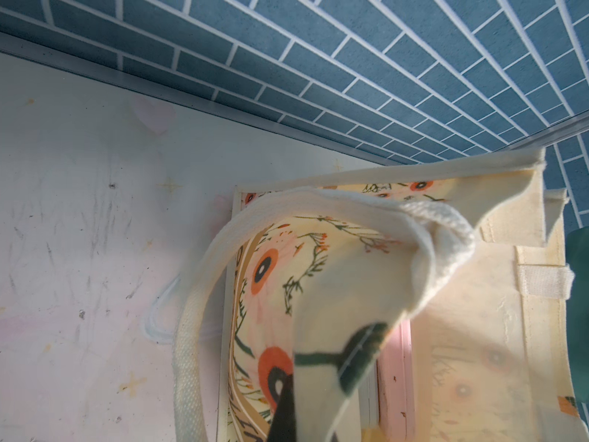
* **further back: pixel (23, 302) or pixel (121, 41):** pixel (121, 41)
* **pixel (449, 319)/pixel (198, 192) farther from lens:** pixel (198, 192)
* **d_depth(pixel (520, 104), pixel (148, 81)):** 14.1 centimeters
